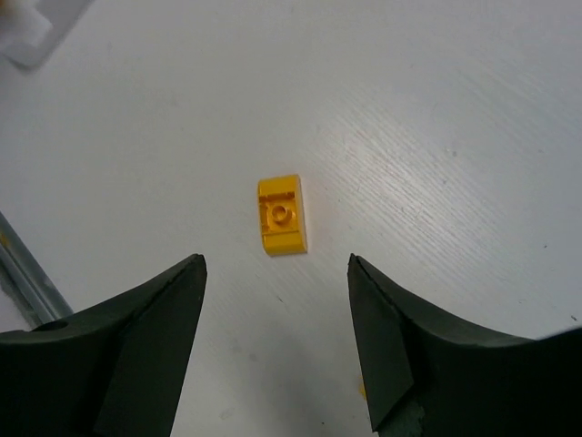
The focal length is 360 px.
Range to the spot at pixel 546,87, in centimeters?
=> I'd estimate 26.1 centimeters.
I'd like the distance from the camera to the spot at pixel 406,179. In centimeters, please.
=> The spot at pixel 406,179 sits about 27.8 centimeters away.
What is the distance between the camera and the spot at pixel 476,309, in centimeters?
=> Roughly 25.8 centimeters.
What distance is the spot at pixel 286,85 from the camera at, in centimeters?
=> Depth: 30.8 centimeters.
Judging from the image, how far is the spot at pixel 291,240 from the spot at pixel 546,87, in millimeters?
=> About 221 millimeters apart.
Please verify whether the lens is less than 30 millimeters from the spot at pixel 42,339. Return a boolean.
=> False
